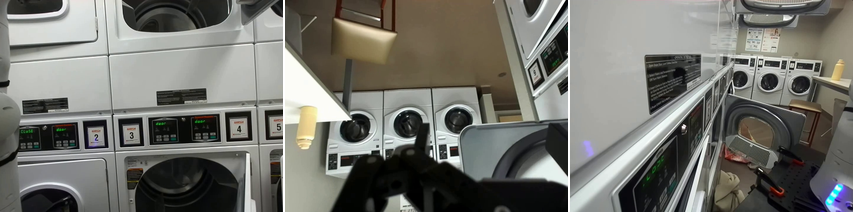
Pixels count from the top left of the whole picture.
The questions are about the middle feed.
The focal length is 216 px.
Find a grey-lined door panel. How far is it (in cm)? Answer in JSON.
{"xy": [483, 147], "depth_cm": 28.7}
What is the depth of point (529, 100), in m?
1.27
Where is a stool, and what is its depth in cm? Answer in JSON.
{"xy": [363, 41], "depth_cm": 143.9}
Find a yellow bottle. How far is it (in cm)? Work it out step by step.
Location: (307, 126)
Opposite edges: (303, 149), (310, 105)
Apparent size = sqrt((310 - 303)^2 + (149 - 105)^2) = 45 px
Actual size: about 31.4 cm
Distance from the camera = focal length * actual size / apparent size = 216 * 31.4 / 45 = 150.7 cm
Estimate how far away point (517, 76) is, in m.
1.41
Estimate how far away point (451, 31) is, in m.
2.42
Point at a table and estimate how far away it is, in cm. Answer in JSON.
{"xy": [292, 85], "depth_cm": 127.1}
